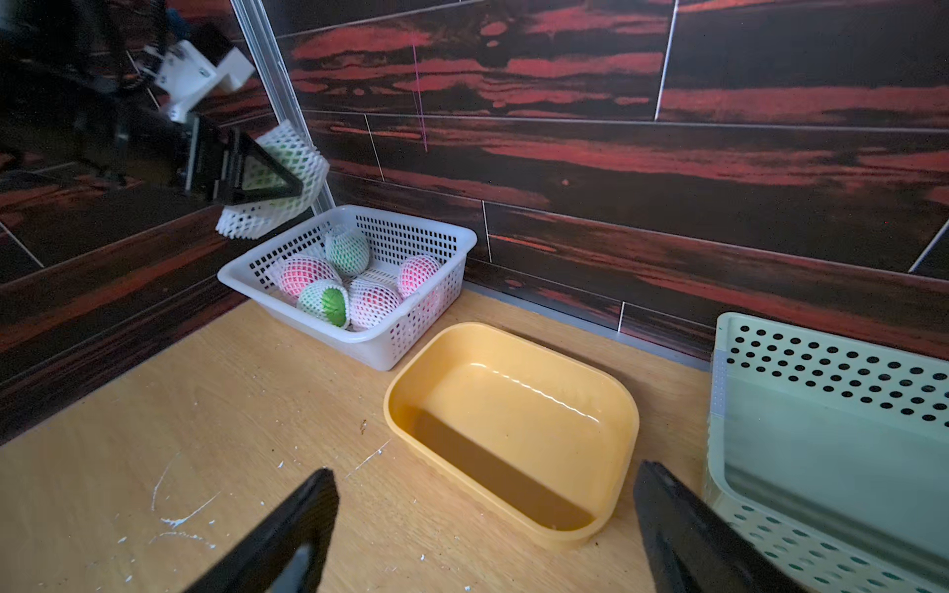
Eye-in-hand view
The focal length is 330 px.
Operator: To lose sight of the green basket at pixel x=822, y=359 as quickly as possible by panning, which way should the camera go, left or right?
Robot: left
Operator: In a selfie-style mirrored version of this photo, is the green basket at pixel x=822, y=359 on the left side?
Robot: yes
